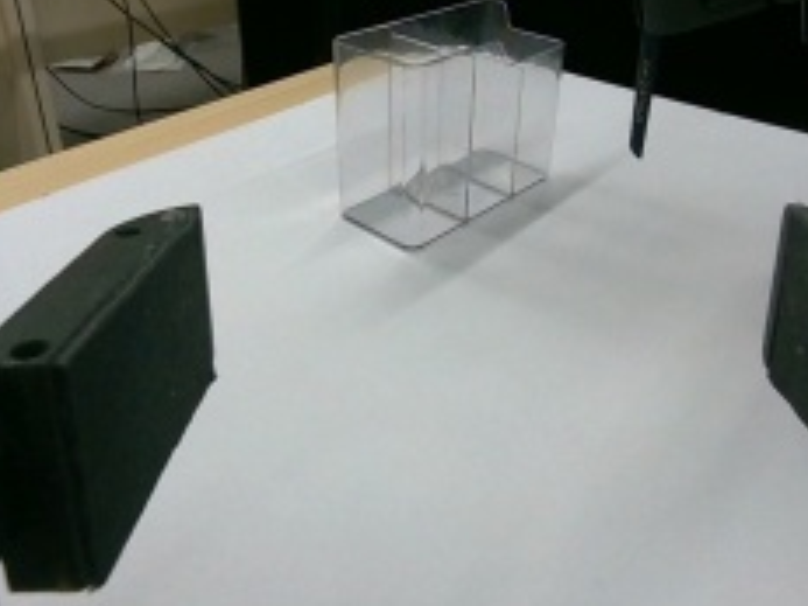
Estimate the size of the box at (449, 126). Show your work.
Physical size ≈ 12.5 cm
Edges: (446, 9), (453, 230)
Apparent size = √((453 − 446)² + (230 − 9)²) = 221 px
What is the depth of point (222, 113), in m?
0.599
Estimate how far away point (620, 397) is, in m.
0.306
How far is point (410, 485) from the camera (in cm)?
26.5
